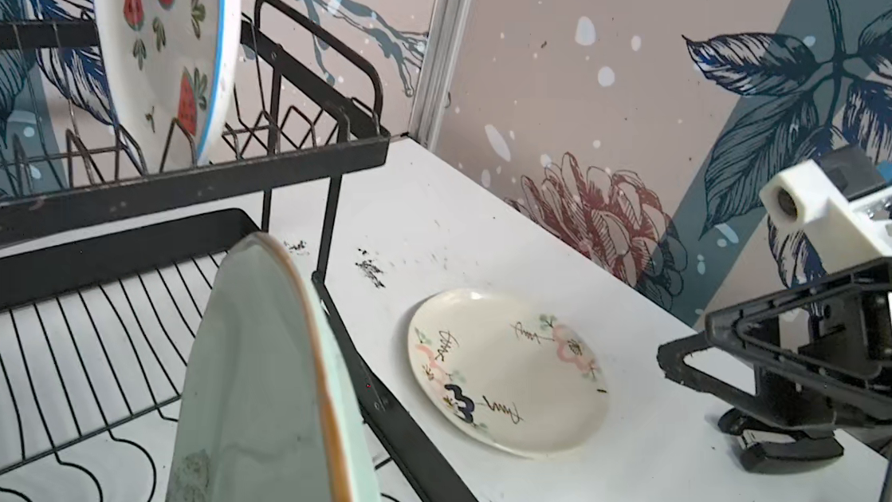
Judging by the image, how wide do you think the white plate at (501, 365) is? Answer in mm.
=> 197 millimetres
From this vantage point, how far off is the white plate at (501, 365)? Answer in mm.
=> 537 millimetres
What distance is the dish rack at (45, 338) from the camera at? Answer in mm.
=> 449 millimetres
